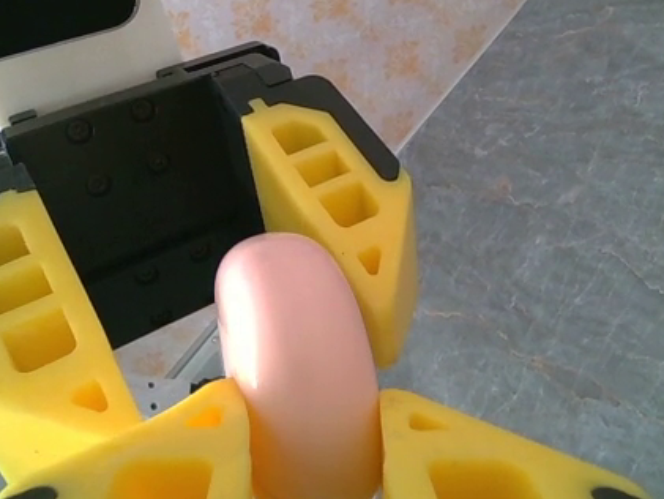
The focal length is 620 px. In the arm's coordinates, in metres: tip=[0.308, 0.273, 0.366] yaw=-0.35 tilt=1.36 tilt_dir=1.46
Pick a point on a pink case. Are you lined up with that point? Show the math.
Pink case: at (292, 319)
Going straight down, the gripper lands at: (324, 419)
Offset right in the image ≈ 0.009 m, ignoring height (the point only appears left of the landing spot because of the viewpoint)
Offset up in the image ≈ 0.007 m
Image right, in the arm's axes = (cos(yaw), sin(yaw)) = (cos(-0.35), sin(-0.35)) = (0.939, -0.343)
Image up, in the arm's axes = (-sin(yaw), cos(yaw)) = (0.343, 0.939)
Move = offset right × image right + offset up × image up = 0.009 × (0.939, -0.343) + 0.007 × (0.343, 0.939) = (0.011, 0.003) m
Target = tip + move = (0.308, 0.273) + (0.011, 0.003) = (0.319, 0.276) m
Length of the move = √(0.011² + 0.003²) = 0.011 m
Lined up (within 0.02 m)? 0.011 < 0.02, so yes
